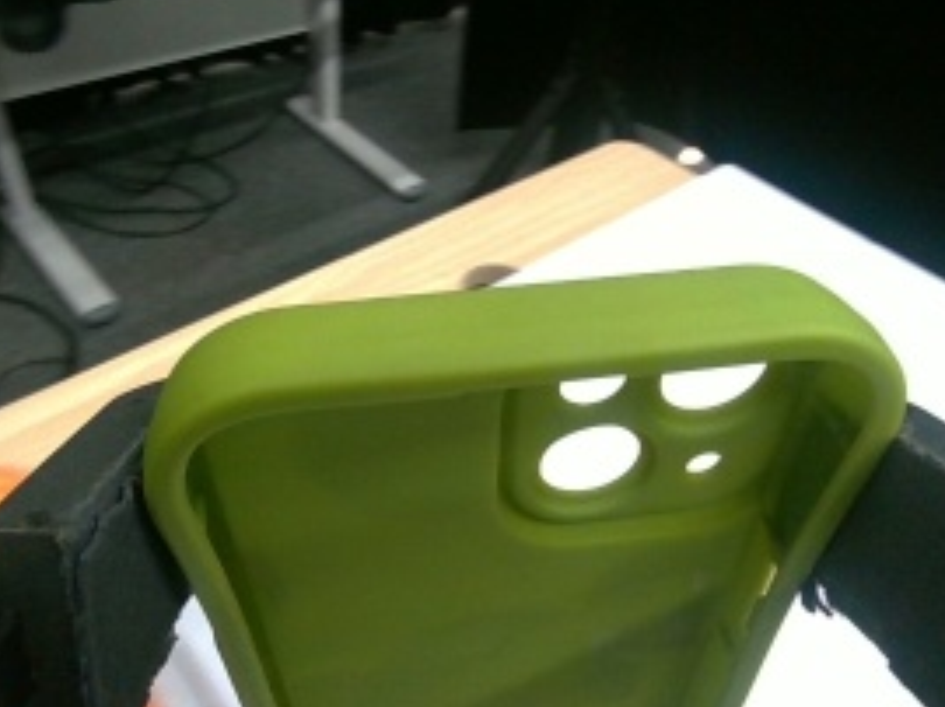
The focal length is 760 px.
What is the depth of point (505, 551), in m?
0.089
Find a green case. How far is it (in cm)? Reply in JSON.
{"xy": [495, 628], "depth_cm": 9.6}
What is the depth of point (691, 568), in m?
0.095
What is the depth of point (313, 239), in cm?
161.3
